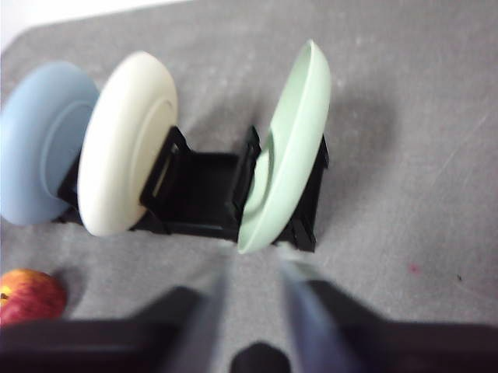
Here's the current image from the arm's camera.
Operator: Tell me the horizontal and vertical moves to align the end effector with the blue plate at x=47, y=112. I need it in centimeters. Reply in plain English.
Robot: 22.0 cm to the left and 0.9 cm up, then it's aligned.
Operator: If the end effector travels 7.5 cm straight along where it's pointed, does it stop short of the apple? True or false?
Robot: true
Operator: What horizontal-and-vertical displacement aligns the gripper with the apple? I need it in centimeters. Reply in plain English.
Robot: 23.2 cm to the left and 16.8 cm down, roughly.
Operator: How far ahead of the fingertips is the blue plate, measured along the gripper's pointing direction? I need it in centimeters. Reply in plain English.
Robot: 26.3 cm from the fingertips.
